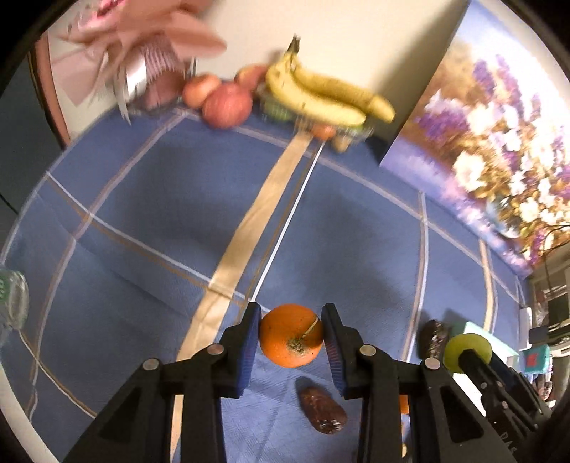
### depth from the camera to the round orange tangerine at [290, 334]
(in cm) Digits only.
9.7

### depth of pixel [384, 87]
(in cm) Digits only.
27.3

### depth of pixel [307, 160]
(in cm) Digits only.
28.6

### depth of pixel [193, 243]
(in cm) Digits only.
20.7

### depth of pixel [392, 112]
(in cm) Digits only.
25.4

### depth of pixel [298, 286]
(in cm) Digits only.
21.5

